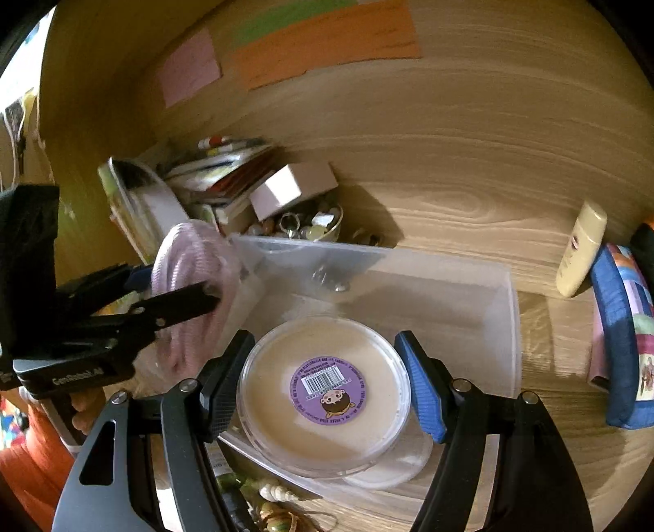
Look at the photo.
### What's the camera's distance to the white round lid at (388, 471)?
10.8 centimetres.

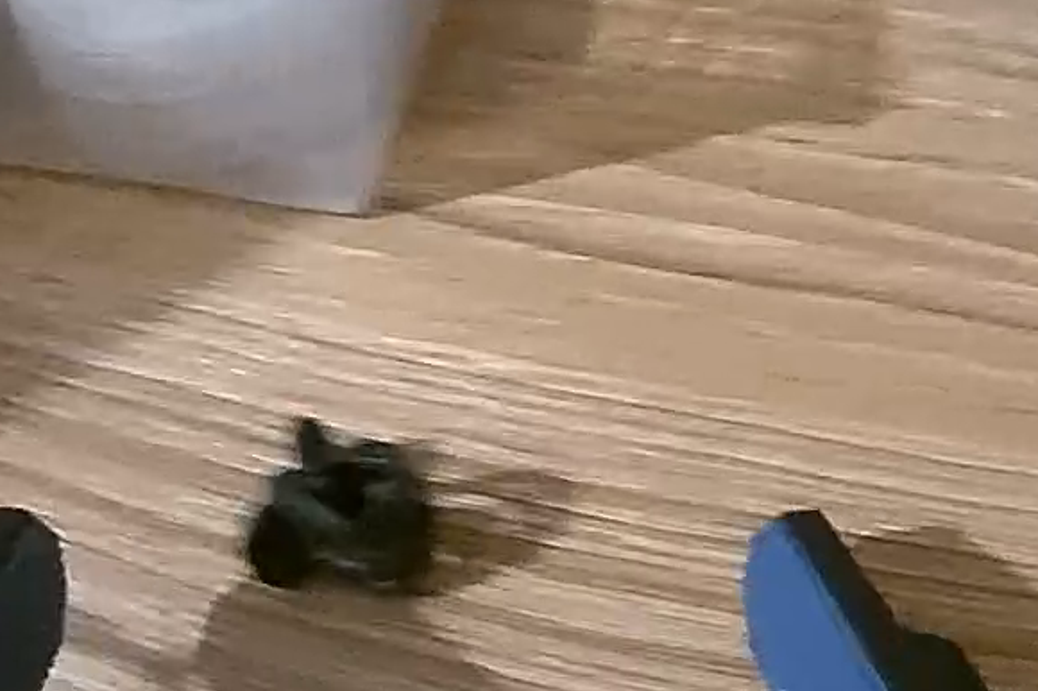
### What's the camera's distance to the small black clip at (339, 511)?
12.6 centimetres.

